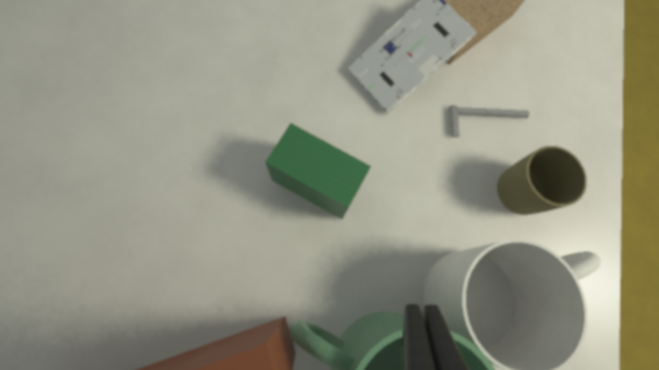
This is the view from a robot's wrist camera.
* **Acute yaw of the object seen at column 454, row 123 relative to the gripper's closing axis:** 0 deg
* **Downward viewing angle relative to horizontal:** 76 deg
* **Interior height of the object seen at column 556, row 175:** 48 mm
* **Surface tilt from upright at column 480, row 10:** 90 deg
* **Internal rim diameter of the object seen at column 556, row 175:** 43 mm
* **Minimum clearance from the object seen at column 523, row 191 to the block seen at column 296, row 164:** 115 mm
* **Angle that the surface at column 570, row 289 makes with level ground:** 89 deg
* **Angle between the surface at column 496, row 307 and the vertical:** 90 deg
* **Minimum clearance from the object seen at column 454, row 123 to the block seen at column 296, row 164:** 90 mm
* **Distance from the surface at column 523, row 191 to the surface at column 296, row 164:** 171 mm
